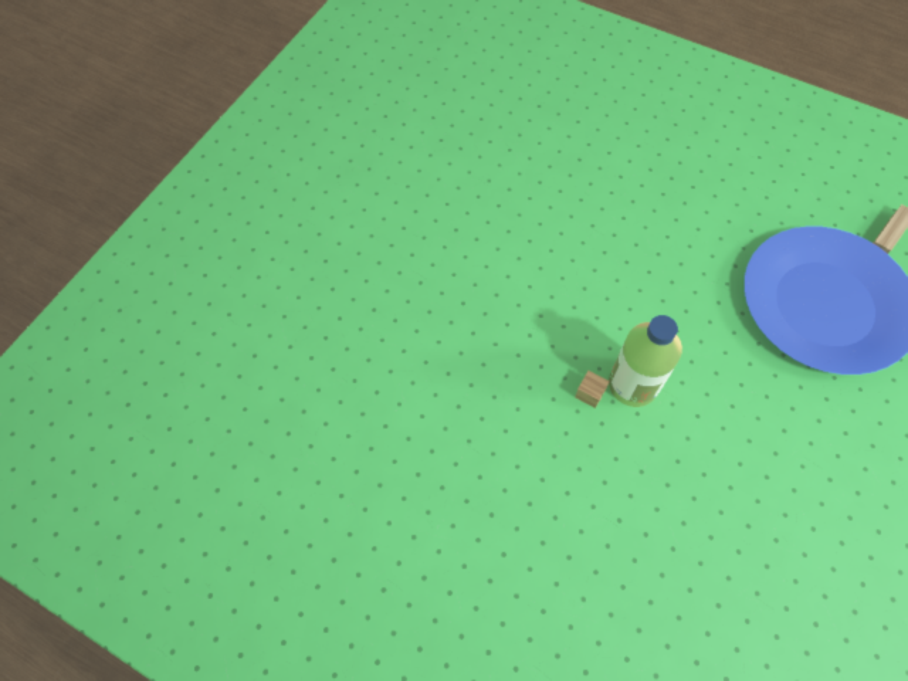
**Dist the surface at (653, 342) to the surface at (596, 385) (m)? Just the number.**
0.12

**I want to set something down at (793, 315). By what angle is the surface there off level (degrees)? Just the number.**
0

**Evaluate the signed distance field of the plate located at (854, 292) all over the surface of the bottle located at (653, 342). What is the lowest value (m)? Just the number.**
0.14

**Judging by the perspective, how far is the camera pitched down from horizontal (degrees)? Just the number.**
63

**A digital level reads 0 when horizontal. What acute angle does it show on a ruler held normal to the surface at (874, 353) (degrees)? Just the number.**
68

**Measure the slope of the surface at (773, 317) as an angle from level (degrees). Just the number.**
21

